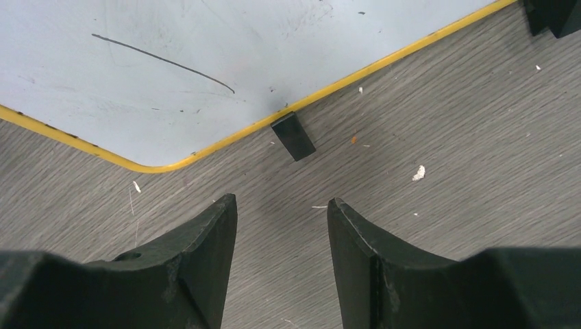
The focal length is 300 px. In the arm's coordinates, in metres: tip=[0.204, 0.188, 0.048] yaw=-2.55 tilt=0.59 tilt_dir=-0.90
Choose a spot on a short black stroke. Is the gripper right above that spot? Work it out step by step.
Short black stroke: at (93, 34)
Where the gripper would land: (285, 178)
Error right in the picture: about -0.056 m
Error up in the picture: about 0.074 m
Picture right, in the arm's axes = (cos(yaw), sin(yaw)) = (cos(-2.55), sin(-2.55)) = (-0.830, -0.558)
Picture up, in the arm's axes = (-sin(yaw), cos(yaw)) = (0.558, -0.830)
Move = error right * picture right + error up * picture up = -0.056 * (-0.830, -0.558) + 0.074 * (0.558, -0.830) = (0.088, -0.030) m
New position = tip + move = (0.204, 0.188) + (0.088, -0.030) = (0.292, 0.158) m
Distance to move = sqrt(0.088^2 + (-0.030)^2) = 0.093 m
Lined up (within 0.02 m)? 0.093 >= 0.02, so no
